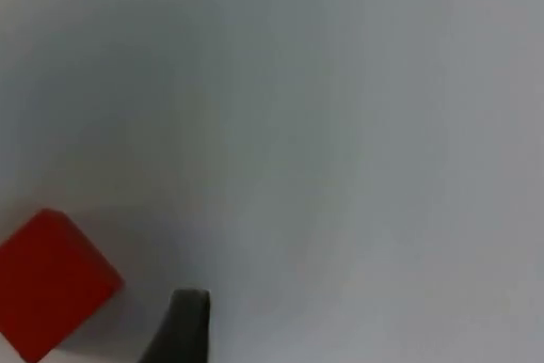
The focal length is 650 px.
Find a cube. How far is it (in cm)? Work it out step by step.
Location: (43, 283)
Endpoints: (5, 241), (78, 324)
Span in pixels = √((78 − 5)² + (324 − 241)²) = 111 px
Physical span ≈ 5.0 cm
Depth = focal length × physical span ÷ span in pixels = 650 × 5.0 ÷ 111 = 29.3 cm
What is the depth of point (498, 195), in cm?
33.9
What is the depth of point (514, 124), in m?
0.345
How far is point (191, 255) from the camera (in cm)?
33.3
